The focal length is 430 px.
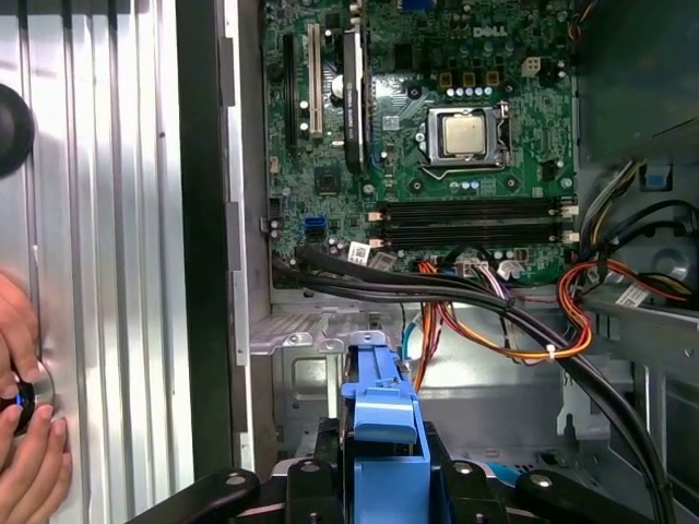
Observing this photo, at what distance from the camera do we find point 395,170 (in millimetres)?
344

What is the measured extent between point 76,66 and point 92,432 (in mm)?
322

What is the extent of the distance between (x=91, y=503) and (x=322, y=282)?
307mm

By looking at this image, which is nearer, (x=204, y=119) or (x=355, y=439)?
(x=355, y=439)

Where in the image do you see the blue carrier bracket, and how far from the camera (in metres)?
(380, 406), 0.126 metres

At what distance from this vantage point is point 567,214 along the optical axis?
0.326 meters

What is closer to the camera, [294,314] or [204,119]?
[204,119]

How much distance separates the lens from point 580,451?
13.64 inches

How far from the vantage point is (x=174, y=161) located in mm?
370

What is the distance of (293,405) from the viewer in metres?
0.365

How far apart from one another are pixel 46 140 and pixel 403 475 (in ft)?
1.368

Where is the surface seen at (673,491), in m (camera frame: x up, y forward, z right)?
(-0.126, 0.240, 0.181)

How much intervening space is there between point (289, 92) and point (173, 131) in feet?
0.361

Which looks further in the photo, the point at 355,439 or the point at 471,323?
the point at 471,323

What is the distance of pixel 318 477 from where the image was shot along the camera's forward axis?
0.332 feet

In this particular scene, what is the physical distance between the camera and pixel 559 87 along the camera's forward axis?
1.113 feet

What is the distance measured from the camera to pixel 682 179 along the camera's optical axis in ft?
1.132

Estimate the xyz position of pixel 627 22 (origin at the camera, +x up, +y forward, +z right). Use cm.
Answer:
(16.0, 27.9, 18.2)
